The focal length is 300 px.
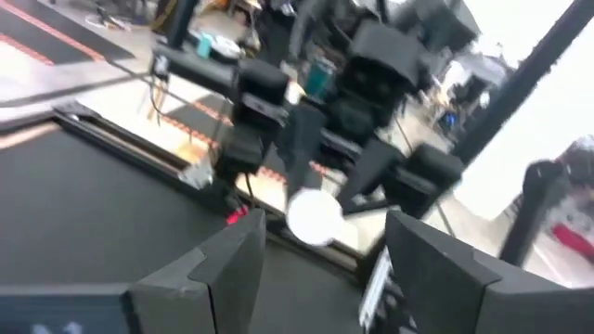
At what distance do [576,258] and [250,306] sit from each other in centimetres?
544.2

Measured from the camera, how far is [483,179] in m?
3.625

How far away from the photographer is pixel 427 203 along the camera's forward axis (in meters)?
0.247

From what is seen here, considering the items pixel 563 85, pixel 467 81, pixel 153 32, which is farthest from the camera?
pixel 467 81

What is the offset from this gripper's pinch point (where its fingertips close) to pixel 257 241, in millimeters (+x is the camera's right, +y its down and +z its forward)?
(-23, 3, -19)

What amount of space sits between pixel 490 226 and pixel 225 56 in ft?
13.020

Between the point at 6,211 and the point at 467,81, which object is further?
the point at 467,81

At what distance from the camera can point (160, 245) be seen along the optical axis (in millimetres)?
493

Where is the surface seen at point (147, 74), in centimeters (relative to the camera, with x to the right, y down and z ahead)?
(-147.4, -91.9, 288.4)

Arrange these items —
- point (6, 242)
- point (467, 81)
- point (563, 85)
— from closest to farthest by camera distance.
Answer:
point (6, 242) → point (563, 85) → point (467, 81)

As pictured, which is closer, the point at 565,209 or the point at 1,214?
the point at 1,214

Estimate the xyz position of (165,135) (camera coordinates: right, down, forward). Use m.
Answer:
(-0.334, -0.084, 0.746)

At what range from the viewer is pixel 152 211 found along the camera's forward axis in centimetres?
54.4

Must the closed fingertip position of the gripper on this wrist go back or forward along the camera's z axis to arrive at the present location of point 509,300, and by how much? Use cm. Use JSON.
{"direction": "back", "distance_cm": 5.8}

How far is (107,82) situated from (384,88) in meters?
2.860

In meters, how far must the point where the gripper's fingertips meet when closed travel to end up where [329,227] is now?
0.041

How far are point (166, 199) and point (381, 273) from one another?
0.443 metres

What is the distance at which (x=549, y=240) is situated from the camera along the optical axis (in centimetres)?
401.7

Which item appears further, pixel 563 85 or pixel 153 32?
pixel 153 32

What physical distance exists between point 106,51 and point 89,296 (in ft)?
11.701

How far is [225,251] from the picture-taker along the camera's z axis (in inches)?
2.82

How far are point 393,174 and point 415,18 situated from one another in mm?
124

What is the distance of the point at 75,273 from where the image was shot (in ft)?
1.304

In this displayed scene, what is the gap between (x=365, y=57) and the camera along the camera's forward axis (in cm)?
20.0

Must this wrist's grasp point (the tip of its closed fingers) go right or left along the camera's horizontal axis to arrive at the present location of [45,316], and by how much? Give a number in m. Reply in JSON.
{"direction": "left", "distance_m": 0.041}

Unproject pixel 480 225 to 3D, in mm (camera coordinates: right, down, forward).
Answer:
(2175, 676, 3593)

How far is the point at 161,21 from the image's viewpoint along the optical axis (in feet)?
12.962
